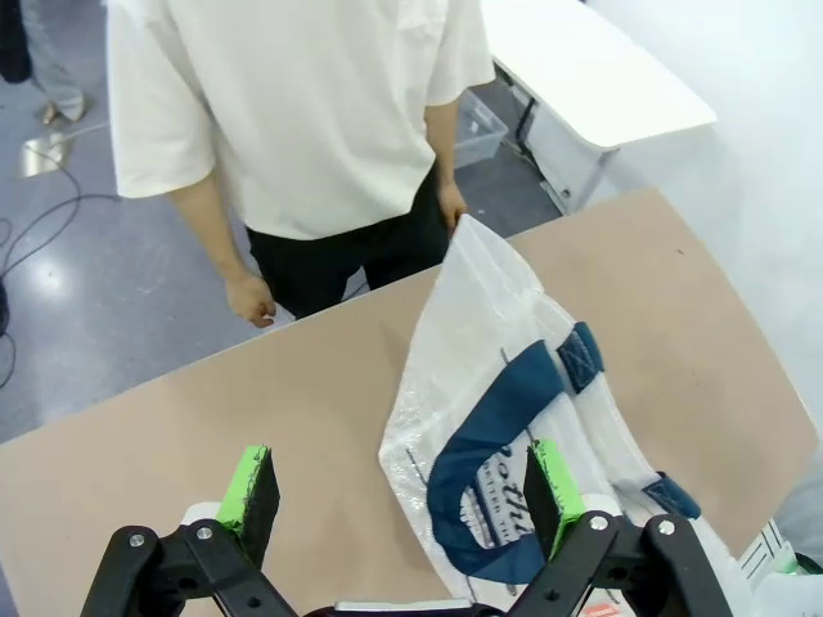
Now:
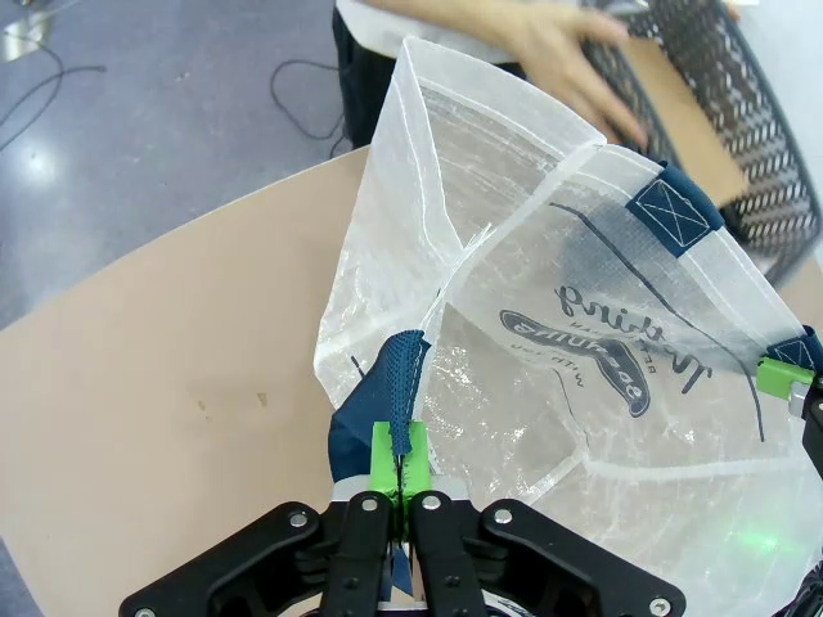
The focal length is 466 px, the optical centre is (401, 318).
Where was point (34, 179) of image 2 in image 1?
[51, 296]
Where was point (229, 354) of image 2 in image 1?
[229, 470]
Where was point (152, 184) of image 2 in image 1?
[162, 315]
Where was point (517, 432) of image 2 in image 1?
hidden
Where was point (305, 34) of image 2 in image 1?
hidden
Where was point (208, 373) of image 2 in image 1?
[211, 485]
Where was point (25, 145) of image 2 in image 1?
[42, 262]
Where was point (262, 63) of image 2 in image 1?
hidden
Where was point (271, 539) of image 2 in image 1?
on the gripper
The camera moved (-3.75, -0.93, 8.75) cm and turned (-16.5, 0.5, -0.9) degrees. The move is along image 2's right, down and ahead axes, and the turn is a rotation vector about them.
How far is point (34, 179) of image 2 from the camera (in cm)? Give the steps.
Match in image 1: (51, 296)
Lens distortion: too large to triangulate
Depth by eye ≈ 123.5 cm
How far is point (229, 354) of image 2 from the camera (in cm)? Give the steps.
Match in image 1: (229, 470)
Lens distortion: too large to triangulate
Depth by eye ≈ 41.7 cm
